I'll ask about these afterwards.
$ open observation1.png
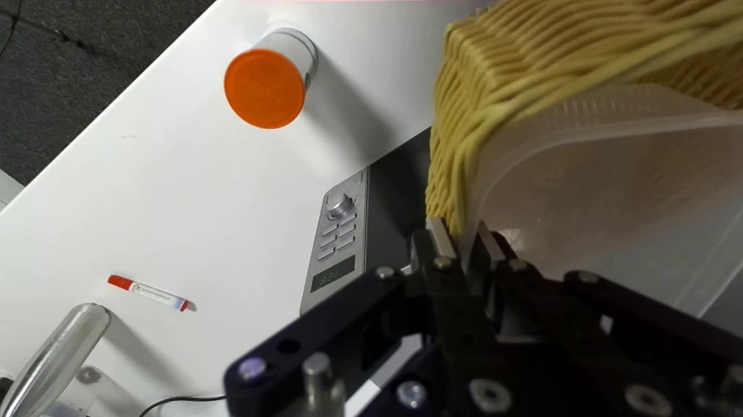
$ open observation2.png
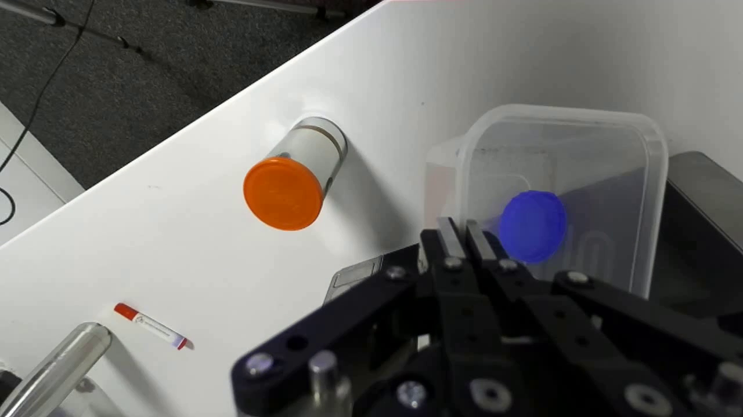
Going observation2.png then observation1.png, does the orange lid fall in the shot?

no

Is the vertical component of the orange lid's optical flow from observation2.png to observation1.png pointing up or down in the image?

up

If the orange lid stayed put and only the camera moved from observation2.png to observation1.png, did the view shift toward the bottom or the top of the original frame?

the bottom

